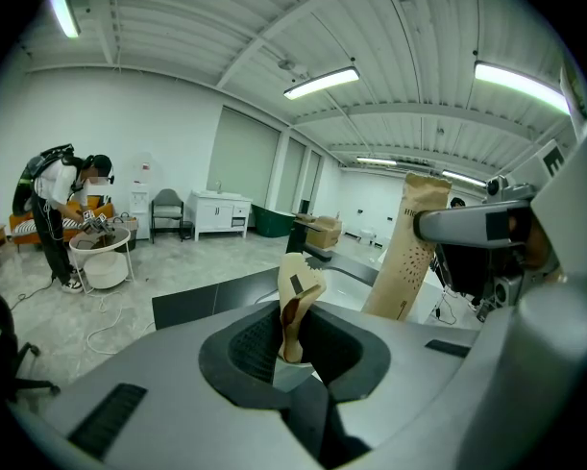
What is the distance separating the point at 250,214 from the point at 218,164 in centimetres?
137.2

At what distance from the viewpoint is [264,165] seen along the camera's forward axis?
354.6 centimetres

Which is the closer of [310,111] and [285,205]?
[310,111]

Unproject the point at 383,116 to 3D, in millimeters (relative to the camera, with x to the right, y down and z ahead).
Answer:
(1892, -2460, 2230)

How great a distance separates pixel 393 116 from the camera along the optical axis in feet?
6.922

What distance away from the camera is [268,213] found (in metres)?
3.245

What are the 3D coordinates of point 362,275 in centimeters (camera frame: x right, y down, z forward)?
(32.5, 19.1, 63.5)

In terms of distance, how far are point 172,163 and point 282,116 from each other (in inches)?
107.12

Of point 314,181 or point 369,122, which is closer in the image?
point 369,122

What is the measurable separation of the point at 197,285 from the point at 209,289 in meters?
1.378

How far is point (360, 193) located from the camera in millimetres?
5320

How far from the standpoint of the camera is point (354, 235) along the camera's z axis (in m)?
5.676

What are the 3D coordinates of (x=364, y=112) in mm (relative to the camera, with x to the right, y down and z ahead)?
(1355, -2312, 2101)

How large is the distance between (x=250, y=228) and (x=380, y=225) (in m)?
4.642

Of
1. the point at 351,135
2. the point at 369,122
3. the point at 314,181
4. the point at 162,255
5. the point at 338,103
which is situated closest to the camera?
the point at 162,255

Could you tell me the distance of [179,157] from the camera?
202.8 cm

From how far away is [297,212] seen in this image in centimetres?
487.3

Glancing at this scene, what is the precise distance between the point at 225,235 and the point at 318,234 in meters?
2.278

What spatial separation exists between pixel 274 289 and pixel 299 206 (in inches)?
183.51

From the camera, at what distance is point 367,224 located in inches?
209.44

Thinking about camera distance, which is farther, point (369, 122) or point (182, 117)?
point (369, 122)

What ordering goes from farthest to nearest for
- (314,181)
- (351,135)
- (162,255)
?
1. (314,181)
2. (351,135)
3. (162,255)

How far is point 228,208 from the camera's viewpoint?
102.37 inches
